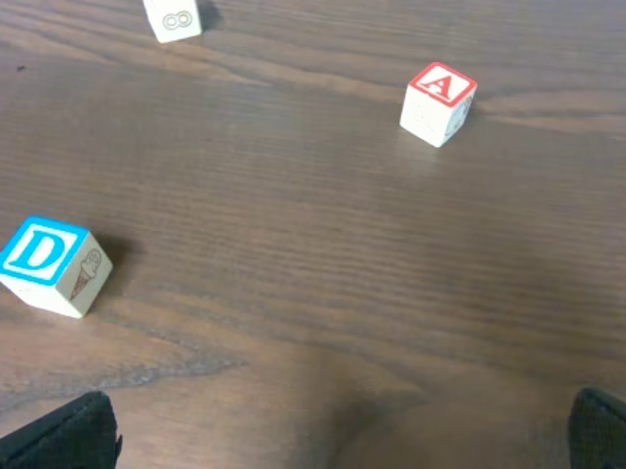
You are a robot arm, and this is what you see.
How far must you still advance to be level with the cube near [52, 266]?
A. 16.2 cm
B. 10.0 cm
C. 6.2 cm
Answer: B. 10.0 cm
